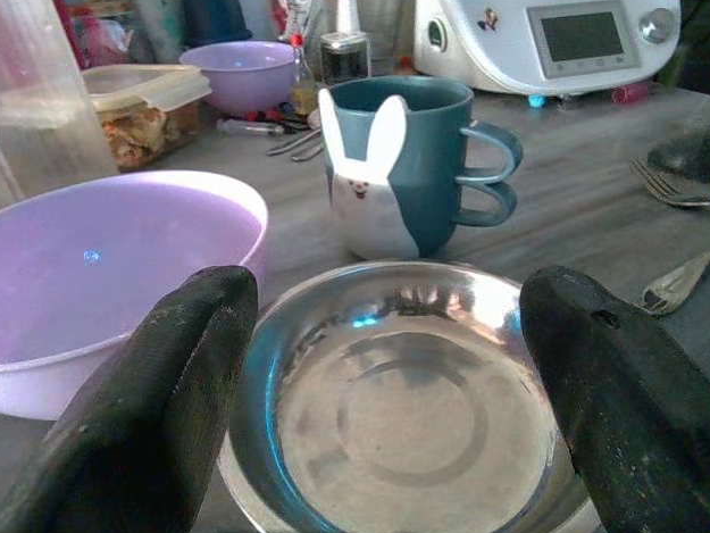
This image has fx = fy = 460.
Q: Which would the camera see as farther away: the spot at column 41, row 116 or the spot at column 627, row 381? Reply in plain English.
A: Measured from the camera, the farther of the spot at column 41, row 116 and the spot at column 627, row 381 is the spot at column 41, row 116.
Q: Which would the camera see as farther away: the spot at column 674, row 266 or the spot at column 635, row 199? Reply in plain English.
A: Measured from the camera, the farther of the spot at column 674, row 266 and the spot at column 635, row 199 is the spot at column 635, row 199.
Q: Which would the camera see as farther away: the spot at column 379, row 190 or the spot at column 447, row 246? Reply in plain English.
A: Measured from the camera, the farther of the spot at column 379, row 190 and the spot at column 447, row 246 is the spot at column 447, row 246.
Q: What is the Euclidean distance between the spot at column 627, row 381 and the spot at column 674, row 266, in millimetres? Roughly is fine. Reply in plain English.
A: The distance from the spot at column 627, row 381 to the spot at column 674, row 266 is 235 millimetres.
